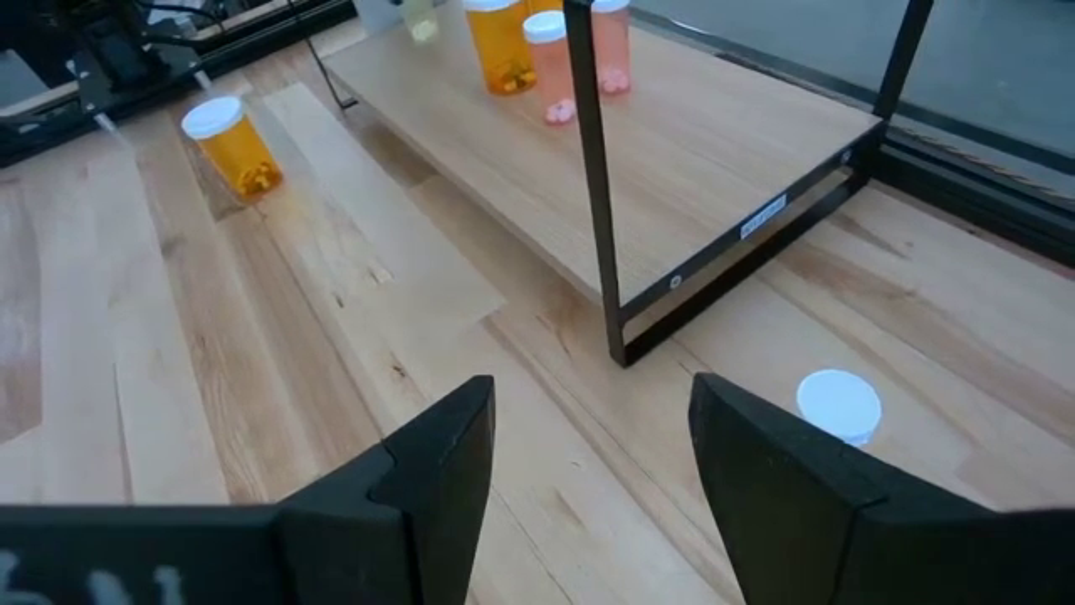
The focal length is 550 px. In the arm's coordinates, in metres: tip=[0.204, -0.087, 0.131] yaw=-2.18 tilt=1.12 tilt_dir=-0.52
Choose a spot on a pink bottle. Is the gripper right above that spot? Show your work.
Pink bottle: at (617, 42)
Where the gripper would land: (643, 599)
Offset right in the picture ≈ 0.025 m (measured in the arm's xy plane; from this camera angle, the point appears left of the landing spot)
Offset up in the picture ≈ 0.291 m
Picture right, in the arm's axes = (cos(yaw), sin(yaw)) = (cos(-2.18), sin(-2.18)) = (-0.572, -0.820)
Picture up, in the arm's axes = (-sin(yaw), cos(yaw)) = (0.820, -0.572)
Move = offset right × picture right + offset up × picture up = 0.025 × (-0.572, -0.820) + 0.291 × (0.820, -0.572) = (0.224, -0.187) m
Goal = tip + move = (0.204, -0.087) + (0.224, -0.187) = (0.428, -0.274) m
Distance to move = √(0.224² + (-0.187)²) = 0.292 m
Lined up (within 0.02 m)? 0.292 ≥ 0.02, so no
